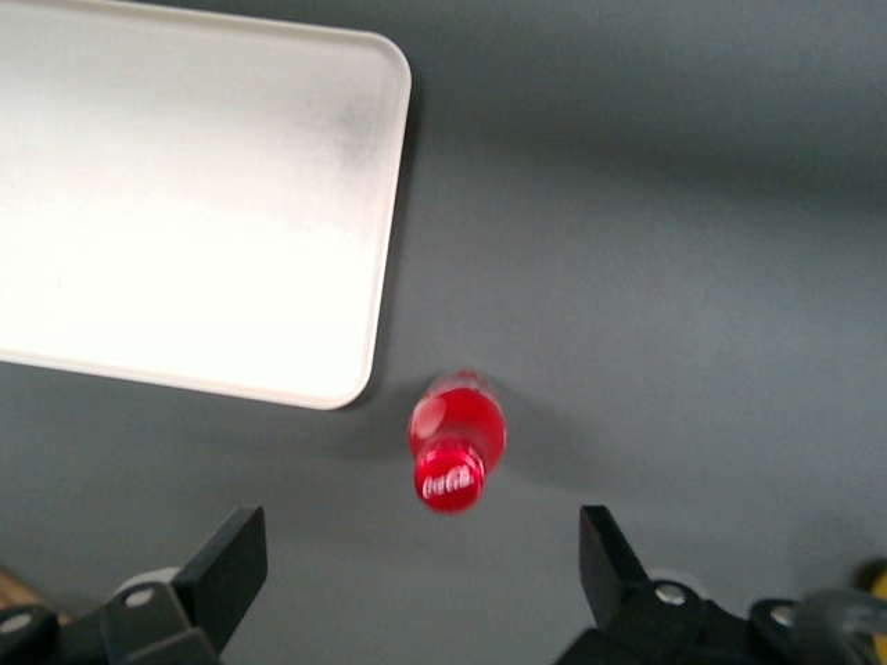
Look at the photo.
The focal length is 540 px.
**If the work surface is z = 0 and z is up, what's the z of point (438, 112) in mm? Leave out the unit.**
0

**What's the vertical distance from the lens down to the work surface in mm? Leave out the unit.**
388

